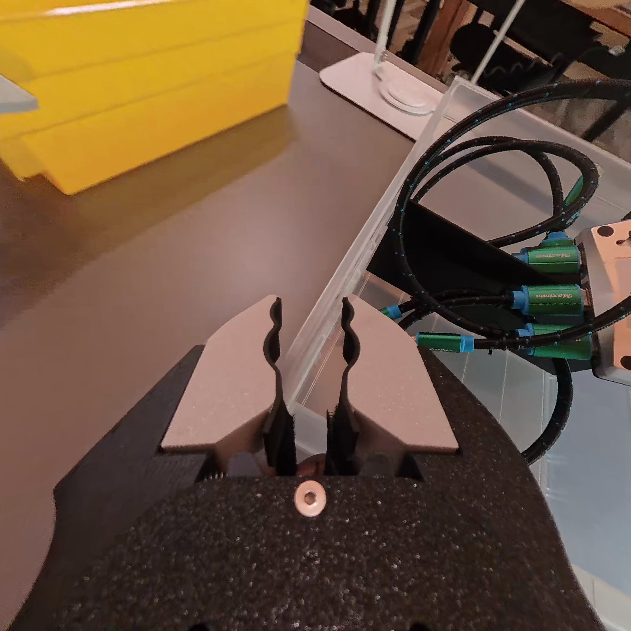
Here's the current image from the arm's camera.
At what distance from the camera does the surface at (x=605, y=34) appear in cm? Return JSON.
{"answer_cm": 102.0}
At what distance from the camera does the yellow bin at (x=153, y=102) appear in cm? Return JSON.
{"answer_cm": 20.4}
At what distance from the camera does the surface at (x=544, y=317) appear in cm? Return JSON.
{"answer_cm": 15.2}
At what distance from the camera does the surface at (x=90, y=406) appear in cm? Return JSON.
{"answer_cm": 15.3}
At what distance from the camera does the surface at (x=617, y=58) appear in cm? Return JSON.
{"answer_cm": 98.0}
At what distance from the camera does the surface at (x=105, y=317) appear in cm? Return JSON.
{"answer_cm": 17.6}
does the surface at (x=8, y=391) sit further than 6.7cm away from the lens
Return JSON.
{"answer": true}
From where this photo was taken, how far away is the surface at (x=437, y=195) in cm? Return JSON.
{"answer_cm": 31.3}
